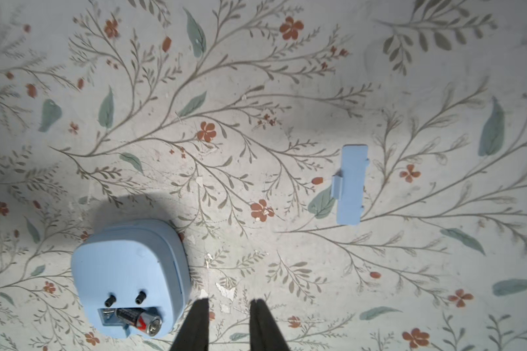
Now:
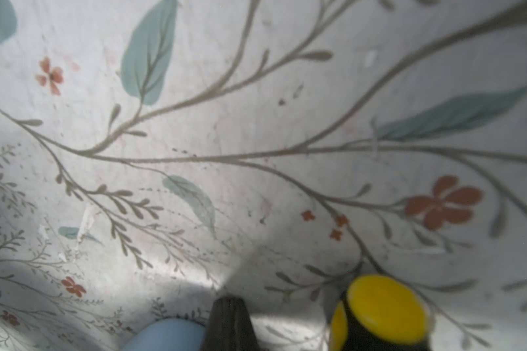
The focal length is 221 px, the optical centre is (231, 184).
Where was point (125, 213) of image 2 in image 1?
[108, 179]
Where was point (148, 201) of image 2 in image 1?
[117, 169]
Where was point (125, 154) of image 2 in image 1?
[105, 151]
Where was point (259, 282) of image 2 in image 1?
[169, 193]
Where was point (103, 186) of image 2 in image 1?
[98, 169]
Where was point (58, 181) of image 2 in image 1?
[79, 174]
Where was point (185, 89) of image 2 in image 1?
[121, 120]
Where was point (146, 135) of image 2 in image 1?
[111, 140]
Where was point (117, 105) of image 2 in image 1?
[100, 132]
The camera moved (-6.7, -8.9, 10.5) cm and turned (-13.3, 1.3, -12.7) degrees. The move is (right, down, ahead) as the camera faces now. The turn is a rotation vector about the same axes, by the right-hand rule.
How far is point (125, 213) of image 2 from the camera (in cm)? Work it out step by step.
In image 1: (108, 179)
Lens distortion: small
Without the rotation = (108, 179) rotated by (13.3, -1.3, 12.7) degrees = (105, 97)
Disparity in y = 97 - 213 = -116 px
Pixels from centre = 97 - 184 = -87 px
Depth = (focal length × move down - pixels from centre × move ahead) / disparity = (221 × (-8.9) - (-87) × 10.5) / (-116) = (-1966.9 - (-913.5)) / (-116) = -1053.4 / (-116) = 9.1 cm
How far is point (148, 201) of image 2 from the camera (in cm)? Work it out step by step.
In image 1: (117, 169)
Lens distortion: small
Without the rotation = (117, 169) rotated by (13.3, -1.3, 12.7) degrees = (116, 88)
Disparity in y = 88 - 201 = -113 px
Pixels from centre = 88 - 184 = -96 px
Depth = (focal length × move down - pixels from centre × move ahead) / disparity = (221 × (-8.9) - (-96) × 10.5) / (-113) = (-1966.9 - (-1008)) / (-113) = -958.9 / (-113) = 8.5 cm
